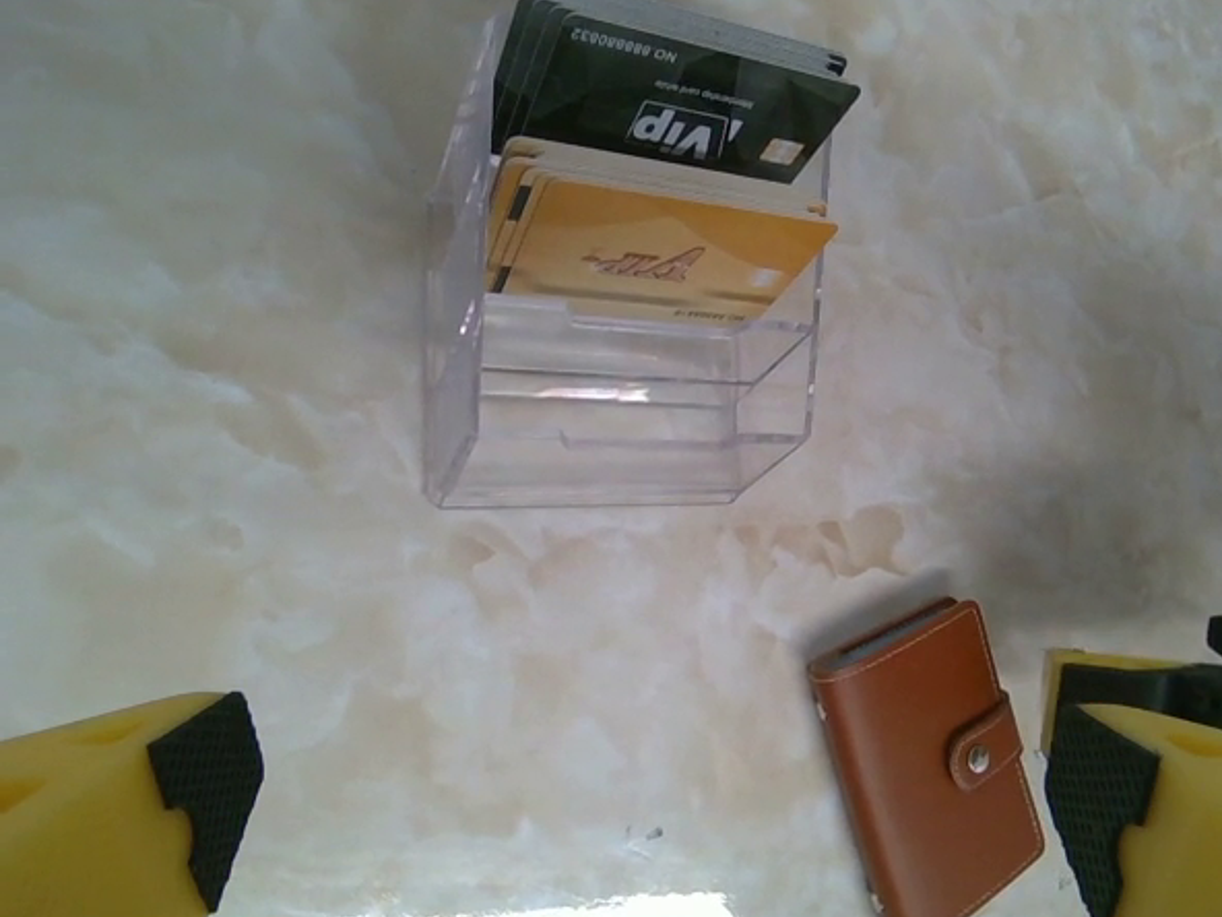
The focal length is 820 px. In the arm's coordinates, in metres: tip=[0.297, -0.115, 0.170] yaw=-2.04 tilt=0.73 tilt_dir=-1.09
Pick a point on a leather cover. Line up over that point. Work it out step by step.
Leather cover: at (915, 709)
Spot straight below the gripper: (397, 619)
Error right in the picture ~ 0.174 m
Error up in the picture ~ -0.036 m
Picture right, in the arm's axes = (cos(yaw), sin(yaw)) = (cos(-2.04), sin(-2.04)) = (-0.452, -0.892)
Picture up, in the arm's axes = (-sin(yaw), cos(yaw)) = (0.892, -0.452)
Move = error right * picture right + error up * picture up = 0.174 * (-0.452, -0.892) + (-0.036) * (0.892, -0.452) = (-0.111, -0.139) m
Goal = tip + move = (0.297, -0.115) + (-0.111, -0.139) = (0.186, -0.254) m
Length of the move = sqrt((-0.111)**2 + (-0.139)**2) = 0.178 m
Lined up before the move (within 0.02 m)? 0.178 >= 0.02, so no
